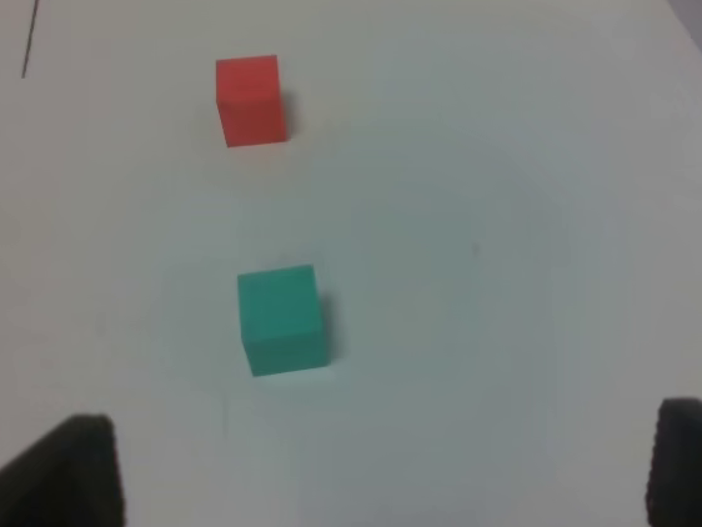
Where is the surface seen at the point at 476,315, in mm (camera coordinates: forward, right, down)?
(430, 71, 29)

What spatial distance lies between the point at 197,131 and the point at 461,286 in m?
0.21

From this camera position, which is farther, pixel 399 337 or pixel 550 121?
pixel 550 121

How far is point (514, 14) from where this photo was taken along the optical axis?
608 millimetres

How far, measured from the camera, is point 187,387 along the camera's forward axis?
15.85 inches

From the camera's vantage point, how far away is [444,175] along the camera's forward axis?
0.50 m

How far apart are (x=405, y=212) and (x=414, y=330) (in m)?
0.09

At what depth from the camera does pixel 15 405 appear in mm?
397

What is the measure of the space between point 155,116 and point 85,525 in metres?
0.46

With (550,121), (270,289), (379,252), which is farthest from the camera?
(550,121)

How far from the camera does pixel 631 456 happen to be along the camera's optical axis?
0.38 metres

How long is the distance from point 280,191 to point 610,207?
20.9 centimetres

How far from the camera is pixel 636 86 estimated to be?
0.55 m

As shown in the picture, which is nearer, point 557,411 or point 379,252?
point 557,411

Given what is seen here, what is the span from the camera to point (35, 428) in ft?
1.27

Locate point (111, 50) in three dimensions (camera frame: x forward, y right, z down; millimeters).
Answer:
(580, -181, -161)

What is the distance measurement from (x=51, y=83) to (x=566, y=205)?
372 millimetres

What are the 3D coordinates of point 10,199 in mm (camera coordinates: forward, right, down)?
(486, -215, -41)

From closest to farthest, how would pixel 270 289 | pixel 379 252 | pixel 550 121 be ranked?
1. pixel 270 289
2. pixel 379 252
3. pixel 550 121

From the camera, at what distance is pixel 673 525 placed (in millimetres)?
112

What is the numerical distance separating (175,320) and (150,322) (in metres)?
0.01

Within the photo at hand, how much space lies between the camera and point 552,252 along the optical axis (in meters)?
0.46

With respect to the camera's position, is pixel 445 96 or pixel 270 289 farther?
pixel 445 96
